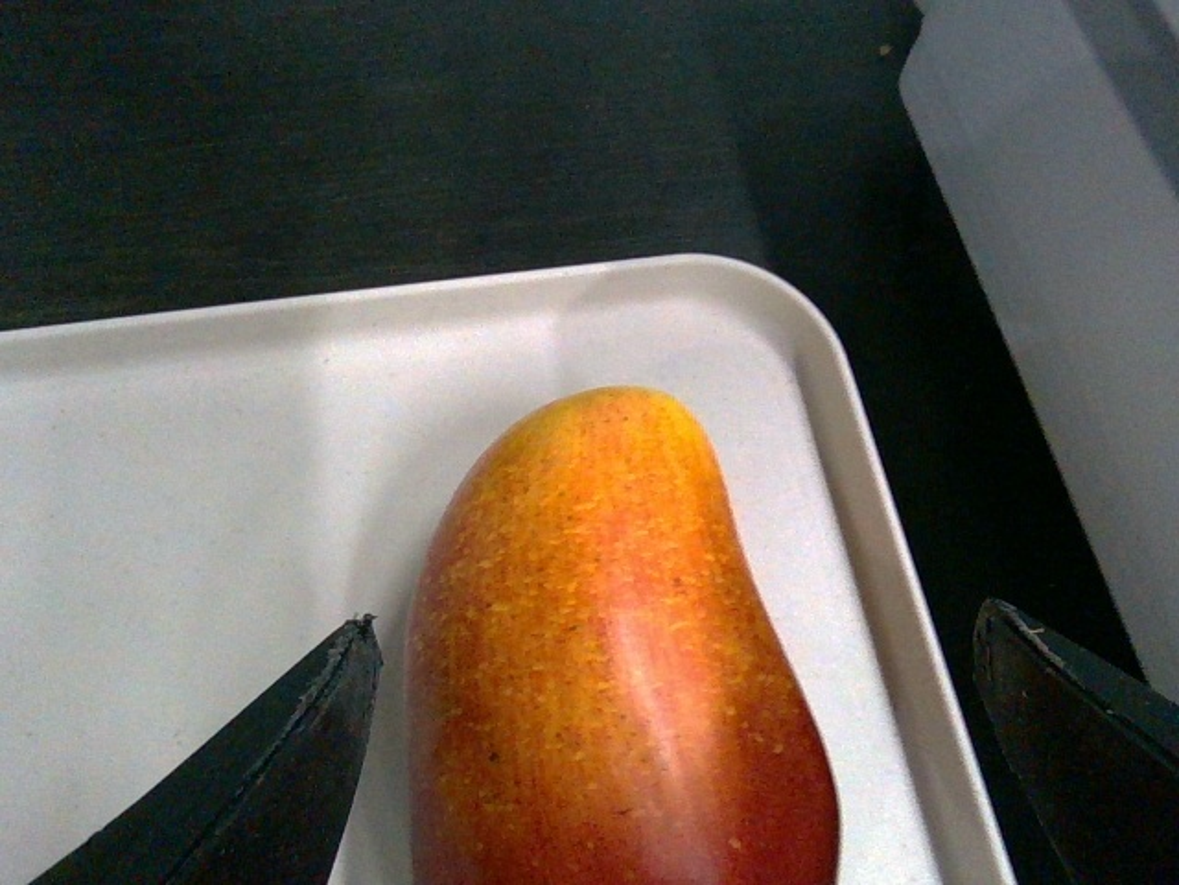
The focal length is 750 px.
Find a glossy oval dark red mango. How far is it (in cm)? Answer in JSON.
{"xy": [618, 683], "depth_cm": 9.9}
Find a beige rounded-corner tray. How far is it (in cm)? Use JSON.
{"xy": [185, 533], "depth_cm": 16.5}
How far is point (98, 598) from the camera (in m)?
0.160
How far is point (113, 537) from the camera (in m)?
0.165
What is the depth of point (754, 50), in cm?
22.8
